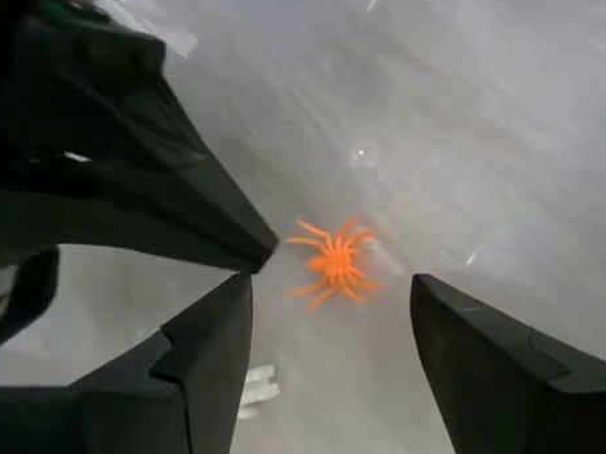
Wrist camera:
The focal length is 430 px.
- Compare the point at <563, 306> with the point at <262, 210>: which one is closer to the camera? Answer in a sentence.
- Between the point at <262, 210> and the point at <563, 306>, the nearer to the camera turns out to be the point at <563, 306>.
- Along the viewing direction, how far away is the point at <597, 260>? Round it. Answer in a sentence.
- The point at <597, 260> is at a depth of 11 cm.
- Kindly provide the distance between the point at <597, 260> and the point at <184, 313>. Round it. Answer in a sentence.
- The vector from the point at <597, 260> to the point at <184, 313> has a length of 10 cm.
